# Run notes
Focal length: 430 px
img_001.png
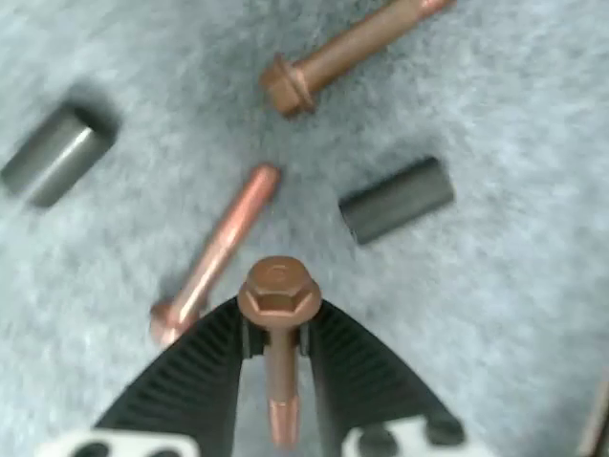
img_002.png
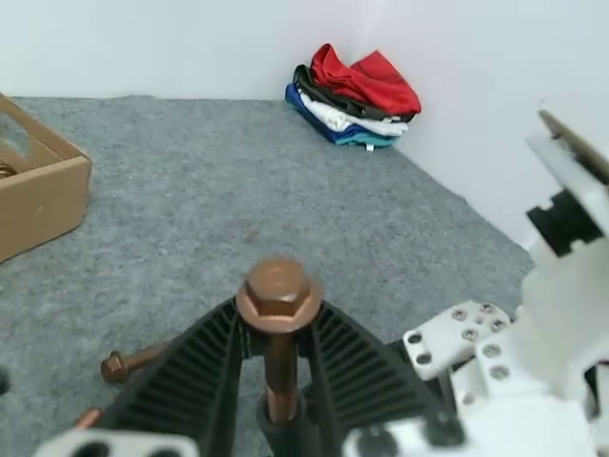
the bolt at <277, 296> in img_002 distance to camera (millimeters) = 109
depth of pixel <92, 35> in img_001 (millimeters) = 128
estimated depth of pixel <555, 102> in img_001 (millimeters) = 139
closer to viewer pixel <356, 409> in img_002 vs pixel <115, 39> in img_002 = pixel <356, 409> in img_002
